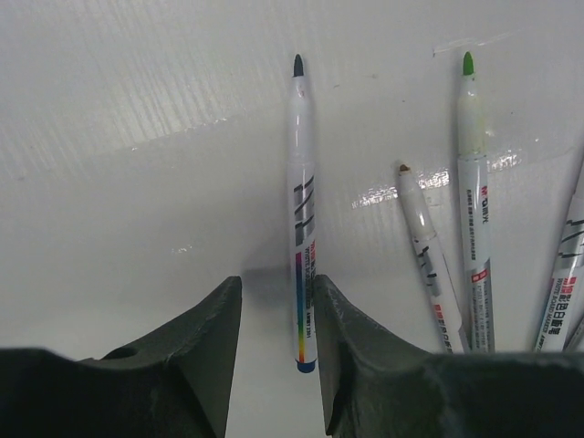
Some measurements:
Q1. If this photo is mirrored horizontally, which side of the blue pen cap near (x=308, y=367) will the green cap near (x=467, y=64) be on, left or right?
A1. Left.

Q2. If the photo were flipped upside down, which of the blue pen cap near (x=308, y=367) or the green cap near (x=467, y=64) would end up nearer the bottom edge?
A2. The green cap.

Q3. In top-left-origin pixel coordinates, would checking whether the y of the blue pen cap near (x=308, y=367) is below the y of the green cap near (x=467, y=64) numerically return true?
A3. No.

